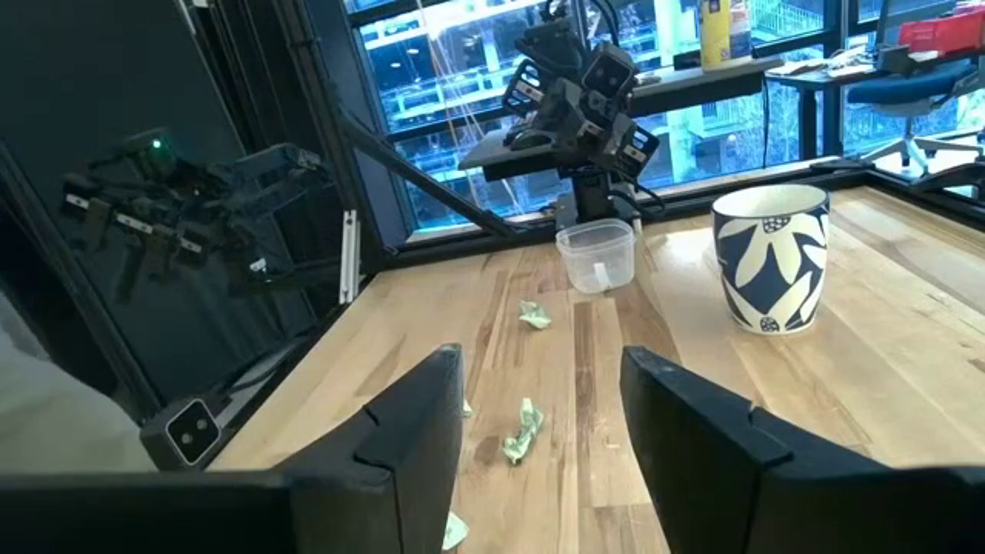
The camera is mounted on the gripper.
Length of the cup near [771, 217] (longest side)?
a) 121 mm b) 563 mm c) 261 mm
a
